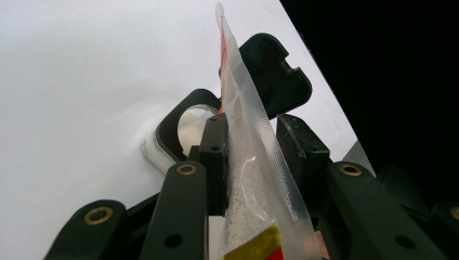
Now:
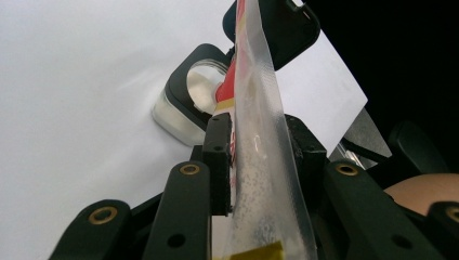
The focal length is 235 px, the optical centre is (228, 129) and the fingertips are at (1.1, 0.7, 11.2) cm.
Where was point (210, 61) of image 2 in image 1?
[204, 106]
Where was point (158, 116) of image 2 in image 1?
[147, 153]
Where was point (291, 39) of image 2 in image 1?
[284, 96]
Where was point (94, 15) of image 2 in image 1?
[95, 45]
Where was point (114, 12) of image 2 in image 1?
[115, 43]
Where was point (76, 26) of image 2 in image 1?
[75, 55]
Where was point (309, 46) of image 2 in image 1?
[300, 104]
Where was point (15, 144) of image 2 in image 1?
out of view
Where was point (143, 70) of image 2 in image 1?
[138, 103]
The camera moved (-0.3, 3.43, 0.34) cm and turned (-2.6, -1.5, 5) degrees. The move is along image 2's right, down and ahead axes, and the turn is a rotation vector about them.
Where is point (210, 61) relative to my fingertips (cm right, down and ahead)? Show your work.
In image 1: (204, 106)
Lens distortion: small
Corrected for the turn = (204, 106) rotated by (2.6, 1.5, -5) degrees = (208, 97)
Parallax in y = 97 - 61 = 36 px
Pixels from centre = 97 - 129 = -32 px
Depth = (focal length * move down - pixels from centre * move ahead) / parallax = (235 * 3.43 - (-32) * 0.34) / 36 = (806.05 - (-10.88)) / 36 = 816.93 / 36 = 22.7 cm
Right of the camera = (x - centre x) * depth / focal length = (210 - 228) * 22.7 / 235 = -1.7 cm
Down from the camera = (y - centre y) * depth / focal length = (61 - 129) * 22.7 / 235 = -6.6 cm
From the fingertips = (right, down, depth) - fingertips = (-1.7, -6.6, 22.7) - (1.1, 0.7, 11.2) = (-2.8, -7.3, 11.5) cm
Between the fingers? no
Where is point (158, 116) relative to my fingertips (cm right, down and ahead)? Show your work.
In image 1: (147, 153)
Lens distortion: small
Corrected for the turn = (147, 153) rotated by (2.6, 1.5, -5) degrees = (156, 149)
Parallax in y = 149 - 116 = 33 px
Pixels from centre = 149 - 129 = 20 px
Depth = (focal length * move down - pixels from centre * move ahead) / parallax = (235 * 3.43 - 20 * 0.34) / 33 = (806.05 - 6.8) / 33 = 799.25 / 33 = 24.2 cm
Right of the camera = (x - centre x) * depth / focal length = (158 - 228) * 24.2 / 235 = -7.2 cm
Down from the camera = (y - centre y) * depth / focal length = (116 - 129) * 24.2 / 235 = -1.3 cm
From the fingertips = (right, down, depth) - fingertips = (-7.2, -1.3, 24.2) - (1.1, 0.7, 11.2) = (-8.3, -2.0, 13.0) cm
Between the fingers? no
